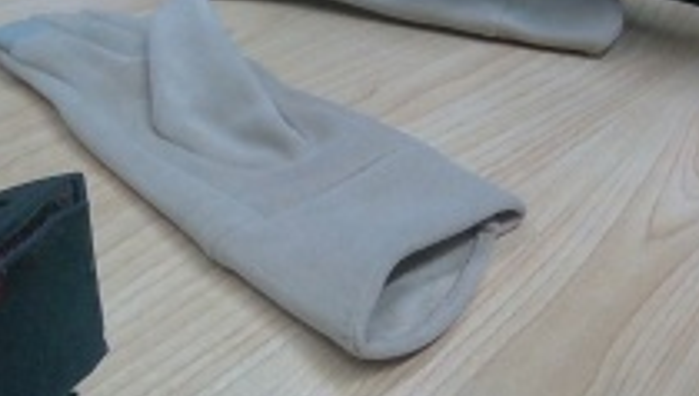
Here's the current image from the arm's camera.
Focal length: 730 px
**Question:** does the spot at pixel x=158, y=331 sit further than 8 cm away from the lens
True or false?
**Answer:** true

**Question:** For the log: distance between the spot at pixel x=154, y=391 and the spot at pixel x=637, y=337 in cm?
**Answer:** 12.1 cm

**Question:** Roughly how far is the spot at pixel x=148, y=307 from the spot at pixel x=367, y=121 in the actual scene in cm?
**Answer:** 11.6 cm

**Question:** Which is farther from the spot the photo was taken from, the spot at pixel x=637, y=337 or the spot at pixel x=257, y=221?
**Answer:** the spot at pixel x=257, y=221

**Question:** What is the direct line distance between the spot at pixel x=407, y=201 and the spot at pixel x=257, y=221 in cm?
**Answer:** 4.8 cm

